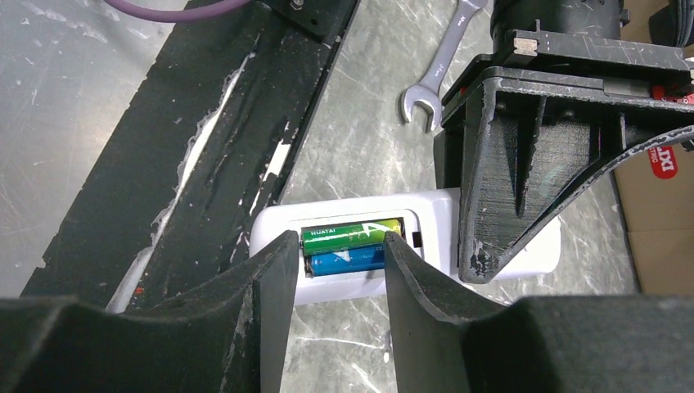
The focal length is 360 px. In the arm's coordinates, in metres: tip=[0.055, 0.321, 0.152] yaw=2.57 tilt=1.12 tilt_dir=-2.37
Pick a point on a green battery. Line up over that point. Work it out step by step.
Green battery: at (348, 237)
Spot straight below the gripper: (339, 239)
Offset right in the image ~ 0.003 m
Offset up in the image ~ 0.001 m
Image right, in the arm's axes = (cos(yaw), sin(yaw)) = (cos(2.57), sin(2.57)) = (-0.841, 0.541)
Image up, in the arm's axes = (-sin(yaw), cos(yaw)) = (-0.541, -0.841)
Move = offset right * image right + offset up * image up = 0.003 * (-0.841, 0.541) + 0.001 * (-0.541, -0.841) = (-0.003, 0.001) m
Target = tip + move = (0.055, 0.321) + (-0.003, 0.001) = (0.052, 0.322) m
Length of the move = sqrt((-0.003)**2 + 0.001**2) = 0.003 m
Lined up already (within 0.02 m)? 0.003 < 0.02, so yes
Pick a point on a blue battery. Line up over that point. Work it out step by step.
Blue battery: at (365, 258)
Spot straight below the gripper: (339, 239)
Offset right in the image ~ 0.011 m
Offset up in the image ~ -0.007 m
Image right, in the arm's axes = (cos(yaw), sin(yaw)) = (cos(2.57), sin(2.57)) = (-0.841, 0.541)
Image up, in the arm's axes = (-sin(yaw), cos(yaw)) = (-0.541, -0.841)
Move = offset right * image right + offset up * image up = 0.011 * (-0.841, 0.541) + (-0.007) * (-0.541, -0.841) = (-0.005, 0.012) m
Target = tip + move = (0.055, 0.321) + (-0.005, 0.012) = (0.050, 0.333) m
Length of the move = sqrt((-0.005)**2 + 0.012**2) = 0.013 m
Lined up already (within 0.02 m)? 0.013 < 0.02, so yes
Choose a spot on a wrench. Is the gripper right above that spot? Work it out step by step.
Wrench: at (420, 93)
Spot straight below the gripper: (339, 239)
Offset right in the image ~ 0.143 m
Offset up in the image ~ 0.161 m
Image right, in the arm's axes = (cos(yaw), sin(yaw)) = (cos(2.57), sin(2.57)) = (-0.841, 0.541)
Image up, in the arm's axes = (-sin(yaw), cos(yaw)) = (-0.541, -0.841)
Move = offset right * image right + offset up * image up = 0.143 * (-0.841, 0.541) + 0.161 * (-0.541, -0.841) = (-0.207, -0.058) m
Target = tip + move = (0.055, 0.321) + (-0.207, -0.058) = (-0.152, 0.263) m
Length of the move = sqrt((-0.207)**2 + (-0.058)**2) = 0.215 m
Lined up (within 0.02 m)? 0.215 >= 0.02, so no
